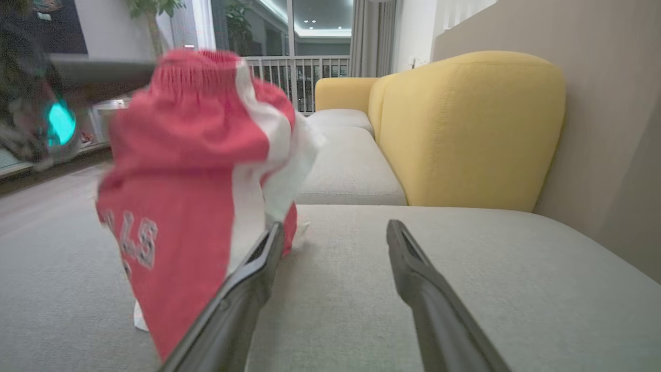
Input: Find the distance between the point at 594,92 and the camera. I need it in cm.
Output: 49.6 cm
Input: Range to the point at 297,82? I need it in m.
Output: 3.990 m
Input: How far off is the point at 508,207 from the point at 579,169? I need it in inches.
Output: 6.5 in
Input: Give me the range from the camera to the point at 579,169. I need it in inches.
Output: 21.2 in
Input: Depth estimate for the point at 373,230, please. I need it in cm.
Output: 42.0 cm
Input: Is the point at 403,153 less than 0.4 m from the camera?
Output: no
